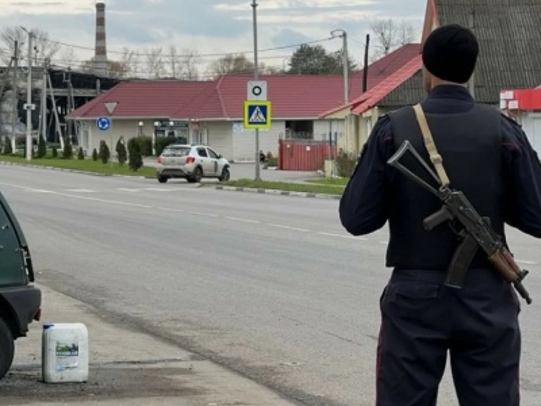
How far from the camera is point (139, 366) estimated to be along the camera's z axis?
1048 cm

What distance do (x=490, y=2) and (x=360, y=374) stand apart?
170 ft

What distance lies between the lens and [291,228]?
87.9 feet

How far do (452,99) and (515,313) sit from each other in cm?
77

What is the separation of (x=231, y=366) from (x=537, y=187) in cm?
588

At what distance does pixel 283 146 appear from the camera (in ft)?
240

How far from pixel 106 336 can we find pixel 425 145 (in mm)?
7656

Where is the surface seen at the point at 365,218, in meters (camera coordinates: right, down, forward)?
(0.32, 0.05, 5.00)

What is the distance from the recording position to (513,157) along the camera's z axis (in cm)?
508

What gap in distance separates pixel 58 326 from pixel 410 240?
4857 millimetres

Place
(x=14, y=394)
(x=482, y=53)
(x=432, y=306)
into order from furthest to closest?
(x=482, y=53)
(x=14, y=394)
(x=432, y=306)

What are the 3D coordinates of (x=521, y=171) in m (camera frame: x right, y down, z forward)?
(0.86, -0.11, 5.08)

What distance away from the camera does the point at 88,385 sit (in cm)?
950

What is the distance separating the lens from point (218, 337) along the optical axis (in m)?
12.3

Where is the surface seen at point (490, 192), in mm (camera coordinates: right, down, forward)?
(755, -35, 5078)

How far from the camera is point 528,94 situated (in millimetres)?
45877

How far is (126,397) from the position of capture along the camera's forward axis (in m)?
9.02

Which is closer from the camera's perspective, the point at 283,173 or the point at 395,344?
the point at 395,344

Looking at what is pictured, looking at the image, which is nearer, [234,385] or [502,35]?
[234,385]

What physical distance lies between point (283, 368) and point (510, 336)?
567 cm

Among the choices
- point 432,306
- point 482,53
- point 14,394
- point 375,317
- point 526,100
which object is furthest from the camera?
point 482,53

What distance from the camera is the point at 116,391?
9231mm

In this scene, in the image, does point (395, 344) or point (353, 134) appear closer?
point (395, 344)
